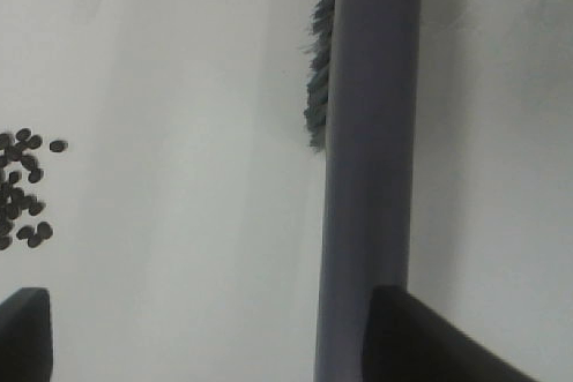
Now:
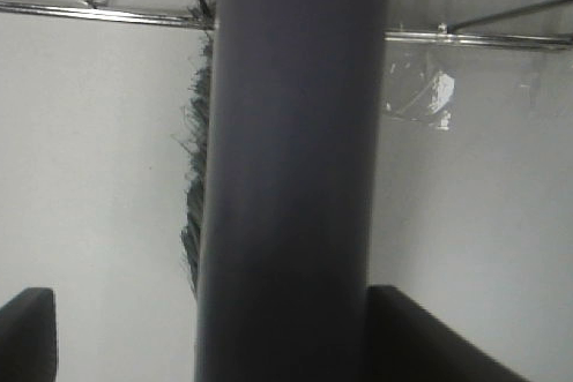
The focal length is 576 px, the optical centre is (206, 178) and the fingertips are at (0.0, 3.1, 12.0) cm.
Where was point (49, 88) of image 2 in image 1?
[221, 21]
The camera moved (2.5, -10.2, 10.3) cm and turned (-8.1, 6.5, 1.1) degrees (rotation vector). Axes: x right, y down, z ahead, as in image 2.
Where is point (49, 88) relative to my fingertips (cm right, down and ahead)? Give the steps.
In image 1: (221, 21)
Lens distortion: small
With the camera's turn undone = (221, 21) rotated by (8.1, -6.5, -1.1) degrees = (151, -71)
Shift in y = -71 - 88 = -159 px
Pixels from centre = -71 - 178 = -249 px
Depth = (focal length * move down - pixels from centre * move ahead) / shift = (576 * (-10.2) - (-249) * 10.3) / (-159) = (-5875.2 - (-2564.7)) / (-159) = -3310.5 / (-159) = 20.8 cm
Right of the camera = (x - centre x) * depth / focal length = (49 - 206) * 20.8 / 576 = -5.7 cm
Down from the camera = (y - centre y) * depth / focal length = (88 - 178) * 20.8 / 576 = -3.2 cm
From the fingertips = (right, down, depth) - fingertips = (-5.7, -3.2, 20.8) - (0.0, 3.1, 12.0) = (-5.7, -6.3, 8.8) cm
If I closed now, would that point be between the fingertips? no
